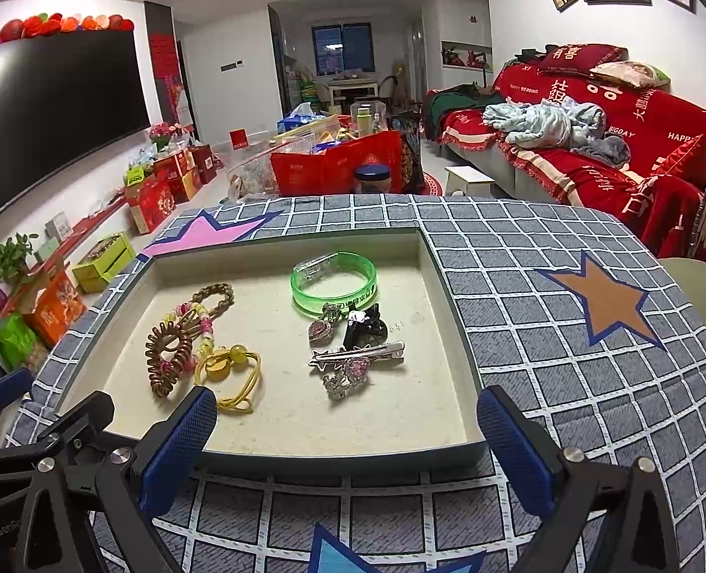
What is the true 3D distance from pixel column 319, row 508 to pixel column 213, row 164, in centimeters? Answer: 322 centimeters
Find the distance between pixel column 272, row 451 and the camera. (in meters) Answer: 0.16 meters
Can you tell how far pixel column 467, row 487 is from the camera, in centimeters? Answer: 13 centimeters
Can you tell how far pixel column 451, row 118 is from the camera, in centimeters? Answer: 208 centimeters
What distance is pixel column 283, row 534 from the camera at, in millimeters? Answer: 119 millimeters
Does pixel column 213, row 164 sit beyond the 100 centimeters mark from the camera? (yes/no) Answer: yes
